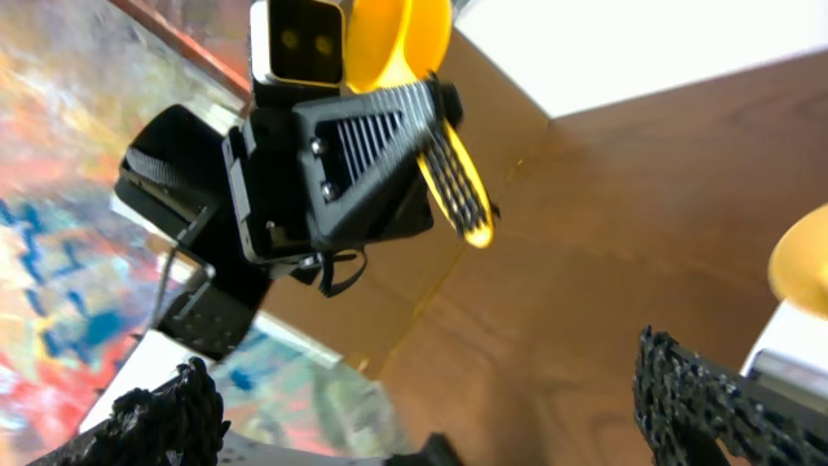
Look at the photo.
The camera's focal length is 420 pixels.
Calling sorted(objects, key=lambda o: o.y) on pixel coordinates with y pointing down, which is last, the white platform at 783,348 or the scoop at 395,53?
the white platform
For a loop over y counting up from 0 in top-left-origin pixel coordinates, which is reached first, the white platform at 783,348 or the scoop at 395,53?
the scoop
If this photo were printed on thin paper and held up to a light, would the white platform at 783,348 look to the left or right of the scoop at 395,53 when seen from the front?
right
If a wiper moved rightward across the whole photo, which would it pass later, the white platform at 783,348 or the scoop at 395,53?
the white platform
